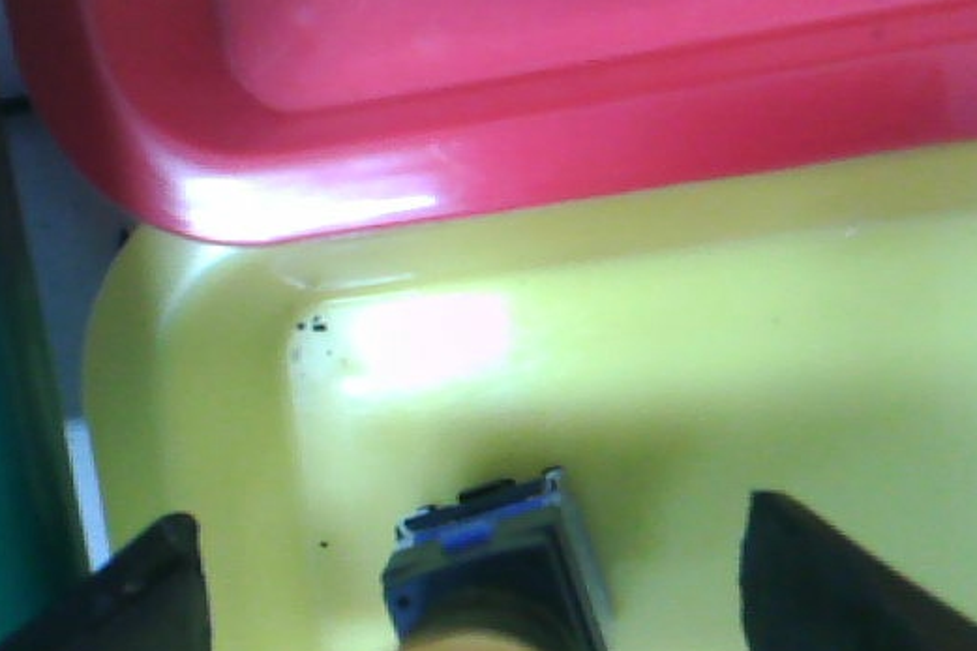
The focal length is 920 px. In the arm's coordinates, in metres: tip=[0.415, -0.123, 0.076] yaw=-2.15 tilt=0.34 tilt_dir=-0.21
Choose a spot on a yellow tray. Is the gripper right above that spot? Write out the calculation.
Yellow tray: at (835, 334)
Spot straight below the gripper: (506, 528)
Offset right in the image ≈ 0.056 m
Offset up in the image ≈ 0.027 m
Image right, in the arm's axes = (cos(yaw), sin(yaw)) = (cos(-2.15), sin(-2.15)) = (-0.547, -0.837)
Image up, in the arm's axes = (-sin(yaw), cos(yaw)) = (0.837, -0.547)
Move = offset right × image right + offset up × image up = 0.056 × (-0.547, -0.837) + 0.027 × (0.837, -0.547) = (-0.008, -0.062) m
New position = tip + move = (0.415, -0.123) + (-0.008, -0.062) = (0.407, -0.185) m
Distance to move = √((-0.008)² + (-0.062)²) = 0.063 m
Lined up (within 0.02 m)? 0.063 ≥ 0.02, so no
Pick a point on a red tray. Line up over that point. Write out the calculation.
Red tray: at (269, 68)
Spot straight below the gripper: (506, 528)
Offset right in the image ≈ -0.044 m
Offset up in the image ≈ 0.078 m
Image right, in the arm's axes = (cos(yaw), sin(yaw)) = (cos(-2.15), sin(-2.15)) = (-0.547, -0.837)
Image up, in the arm's axes = (-sin(yaw), cos(yaw)) = (0.837, -0.547)
Move = offset right × image right + offset up × image up = -0.044 × (-0.547, -0.837) + 0.078 × (0.837, -0.547) = (0.089, -0.006) m
New position = tip + move = (0.415, -0.123) + (0.089, -0.006) = (0.504, -0.129) m
Distance to move = √(0.089² + (-0.006)²) = 0.089 m
Lined up already (within 0.02 m)? 0.089 ≥ 0.02, so no
